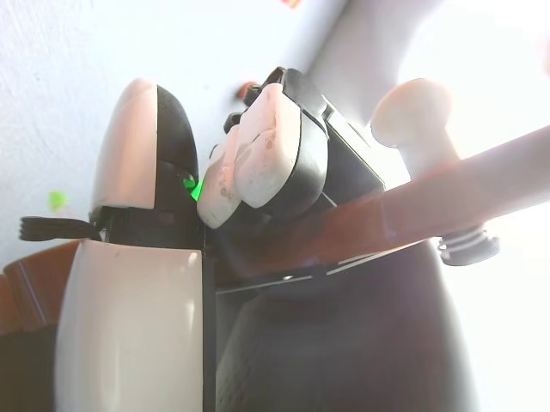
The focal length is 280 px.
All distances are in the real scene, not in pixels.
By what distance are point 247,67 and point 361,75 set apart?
15.4 cm

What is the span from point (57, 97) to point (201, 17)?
0.132 m

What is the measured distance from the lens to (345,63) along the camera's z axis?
1.232ft

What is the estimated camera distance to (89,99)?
23.3 centimetres

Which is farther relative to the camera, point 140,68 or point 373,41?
point 373,41

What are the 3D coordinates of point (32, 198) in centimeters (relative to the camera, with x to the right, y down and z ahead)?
(-26.9, -1.6, 28.5)

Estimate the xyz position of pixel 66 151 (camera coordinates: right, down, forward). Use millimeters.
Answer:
(-214, -59, 262)

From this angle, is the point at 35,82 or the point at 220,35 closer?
the point at 35,82

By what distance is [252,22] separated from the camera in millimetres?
270

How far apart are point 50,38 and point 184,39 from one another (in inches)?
3.86

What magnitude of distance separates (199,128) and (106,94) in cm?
13.0

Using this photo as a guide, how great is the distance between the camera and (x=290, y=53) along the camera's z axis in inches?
13.64

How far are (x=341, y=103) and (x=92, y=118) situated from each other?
1.051 feet

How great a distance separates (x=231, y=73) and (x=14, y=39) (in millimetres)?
188

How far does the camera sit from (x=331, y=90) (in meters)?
0.420

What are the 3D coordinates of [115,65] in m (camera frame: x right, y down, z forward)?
(-0.142, -0.120, 0.223)

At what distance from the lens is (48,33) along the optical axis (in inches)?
6.88

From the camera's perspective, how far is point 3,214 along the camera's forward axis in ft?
0.910

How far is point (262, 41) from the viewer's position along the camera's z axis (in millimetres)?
301

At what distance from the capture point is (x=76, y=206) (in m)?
0.342

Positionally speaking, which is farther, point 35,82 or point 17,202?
point 17,202
